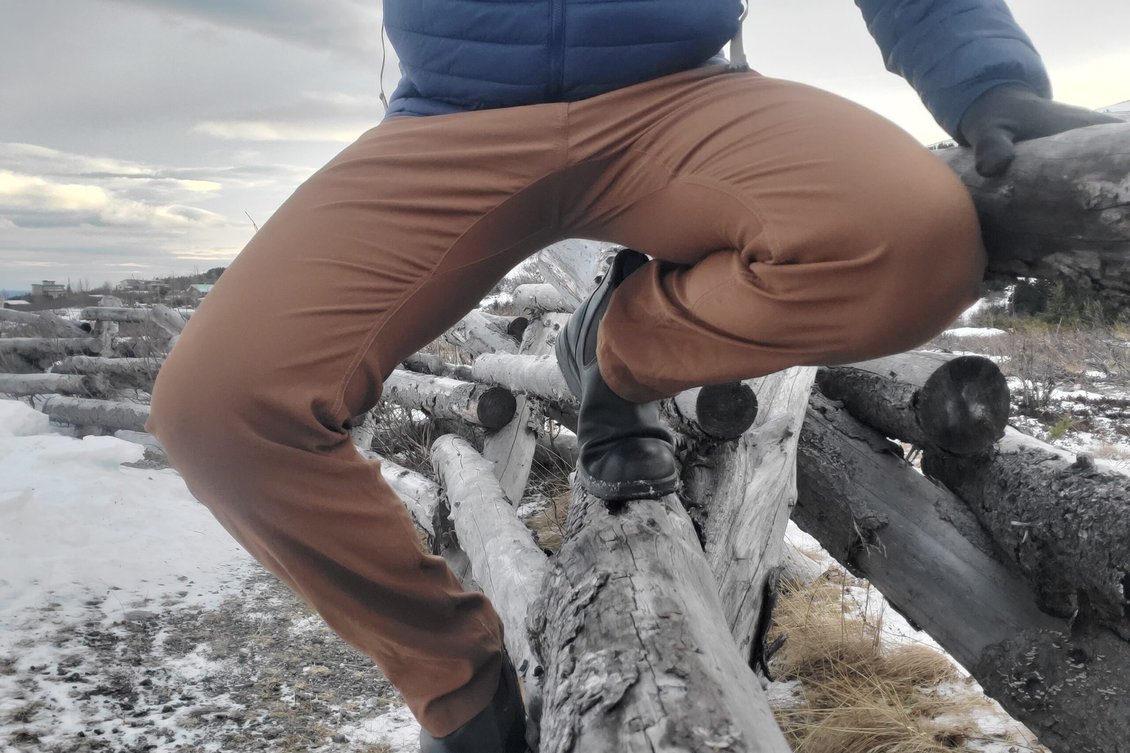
between the black leather boot at (606, 414) and the brown pants at (477, 208) which is further from camera
[A] the brown pants
[B] the black leather boot
Answer: B
between the weathered gray wood at (751, 504) and the surface at (675, 114) which is further from camera
[A] the weathered gray wood at (751, 504)
[B] the surface at (675, 114)
Answer: A
The brown pants at (477, 208) and the black leather boot at (606, 414): distance?
[A] 9 inches
[B] 14 inches
Answer: B
How far is the surface at (989, 70) from me, looking through this camera?
[A] 22 inches
[B] 15 inches
[C] 47 inches
[D] 32 inches
Answer: D
Is the surface at (474, 240) in excess of 20 inches from the lens?
[A] Yes
[B] No
Answer: A
Could you work out the distance between the surface at (474, 240) and the weathered gray wood at (751, 504)?
[A] 44 inches
[B] 22 inches
[C] 16 inches
[D] 31 inches
Answer: B
